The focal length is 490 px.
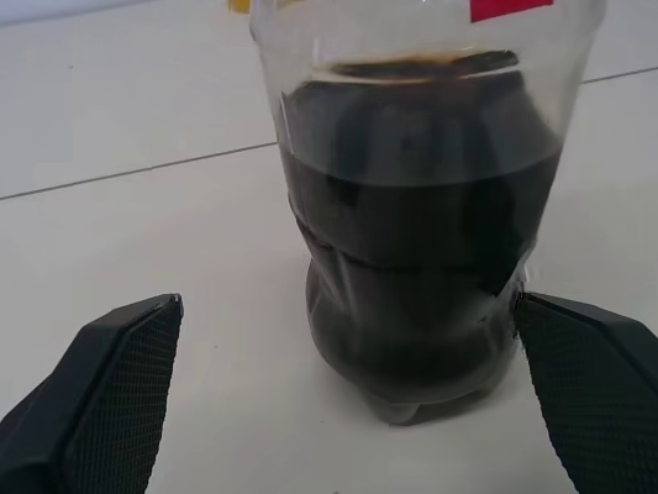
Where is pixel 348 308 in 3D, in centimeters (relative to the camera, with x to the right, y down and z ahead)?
(0.5, 1.5, 11.6)

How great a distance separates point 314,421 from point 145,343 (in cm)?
7.5

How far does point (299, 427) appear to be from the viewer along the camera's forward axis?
13.8 centimetres

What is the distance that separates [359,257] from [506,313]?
44mm

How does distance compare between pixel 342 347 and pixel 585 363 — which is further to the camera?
pixel 342 347

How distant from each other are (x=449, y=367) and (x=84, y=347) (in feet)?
0.261

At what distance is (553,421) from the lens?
8.7 centimetres

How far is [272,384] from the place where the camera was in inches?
5.78

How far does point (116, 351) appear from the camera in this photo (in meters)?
0.070

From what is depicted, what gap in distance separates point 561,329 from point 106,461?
7.6cm

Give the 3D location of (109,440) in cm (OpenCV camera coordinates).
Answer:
(-3.0, 2.6, 6.4)

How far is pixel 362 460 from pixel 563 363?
6.8cm

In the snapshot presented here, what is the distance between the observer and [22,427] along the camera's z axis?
0.186 ft

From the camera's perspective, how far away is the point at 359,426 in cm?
13.8

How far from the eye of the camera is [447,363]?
11.4cm

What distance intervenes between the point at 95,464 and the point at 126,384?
1.2cm

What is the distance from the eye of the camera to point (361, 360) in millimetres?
121

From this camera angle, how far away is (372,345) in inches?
4.59

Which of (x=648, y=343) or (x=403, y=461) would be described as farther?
(x=403, y=461)

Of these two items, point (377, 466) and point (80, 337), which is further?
point (377, 466)

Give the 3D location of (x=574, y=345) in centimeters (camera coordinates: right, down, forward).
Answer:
(4.1, 1.6, 8.2)
